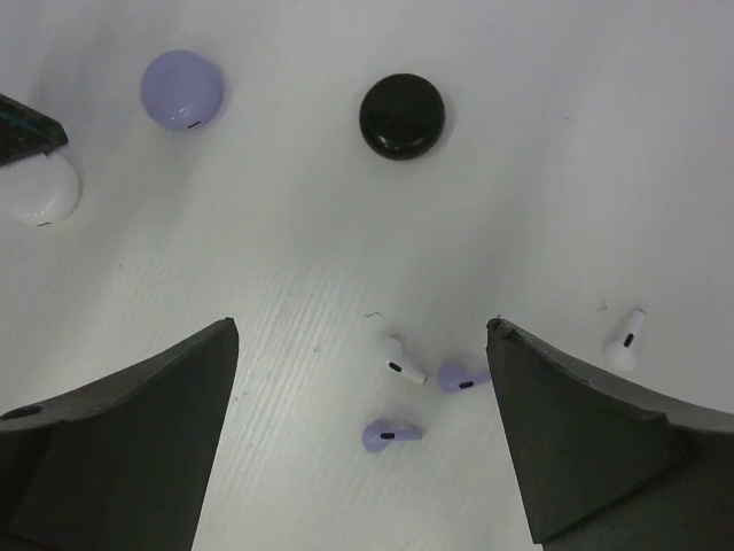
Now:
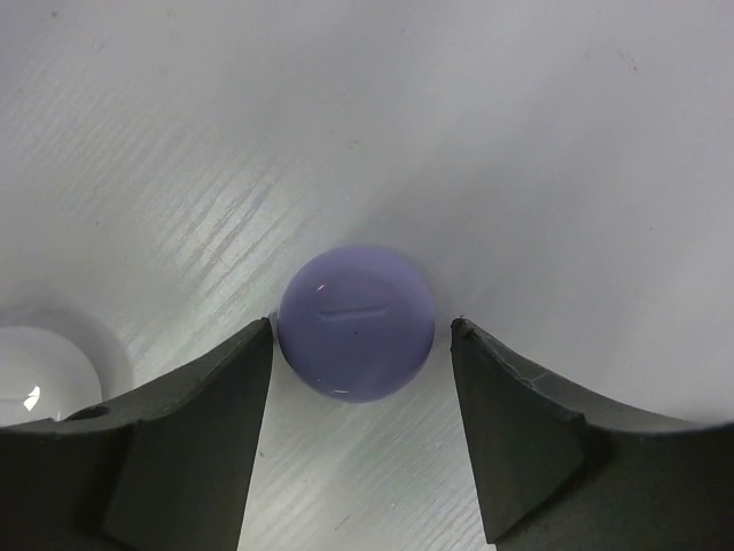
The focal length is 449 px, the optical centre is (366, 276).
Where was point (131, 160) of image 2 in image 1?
[75, 68]
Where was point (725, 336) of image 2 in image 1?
[382, 31]
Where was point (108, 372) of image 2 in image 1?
[83, 169]
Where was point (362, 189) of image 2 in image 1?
[178, 39]
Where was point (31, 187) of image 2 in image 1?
[36, 97]
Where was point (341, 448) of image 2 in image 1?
[200, 165]
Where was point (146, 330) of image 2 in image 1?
[96, 142]
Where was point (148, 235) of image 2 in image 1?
[89, 98]
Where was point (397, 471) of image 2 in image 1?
[232, 167]
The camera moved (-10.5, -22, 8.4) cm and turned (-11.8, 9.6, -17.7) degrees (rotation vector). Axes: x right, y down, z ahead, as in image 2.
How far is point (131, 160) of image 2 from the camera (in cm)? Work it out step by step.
In image 1: (75, 68)
Lens distortion: small
With the camera's turn undone = (75, 68) rotated by (11.8, -9.6, 17.7) degrees = (15, -222)
Disparity in y = -222 - 160 = -382 px
Pixels from centre = -222 - 276 = -498 px
Depth = (focal length * move down - pixels from centre * move ahead) / disparity = (449 * (-22) - (-498) * 8.4) / (-382) = (-9878 - (-4183.2)) / (-382) = -5694.8 / (-382) = 14.9 cm
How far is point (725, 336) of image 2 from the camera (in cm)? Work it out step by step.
In image 1: (382, 31)
Lens distortion: small
With the camera's turn undone = (382, 31) rotated by (11.8, -9.6, 17.7) degrees = (404, -95)
Disparity in y = -95 - 336 = -431 px
Pixels from centre = -95 - 276 = -371 px
Depth = (focal length * move down - pixels from centre * move ahead) / disparity = (449 * (-22) - (-371) * 8.4) / (-431) = (-9878 - (-3116.4)) / (-431) = -6761.6 / (-431) = 15.7 cm
